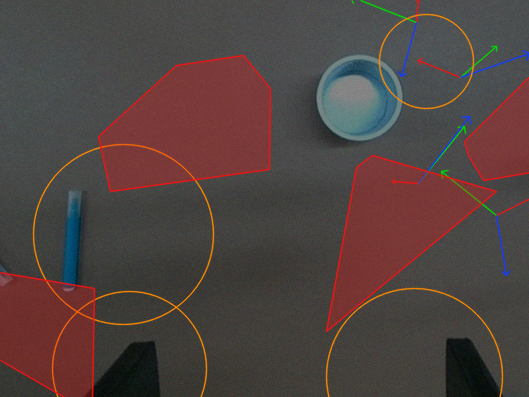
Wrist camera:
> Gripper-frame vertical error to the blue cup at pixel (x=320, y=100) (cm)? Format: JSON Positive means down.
{"down_cm": -9.1}
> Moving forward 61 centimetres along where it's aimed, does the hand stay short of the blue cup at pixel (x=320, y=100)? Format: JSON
{"answer": false}
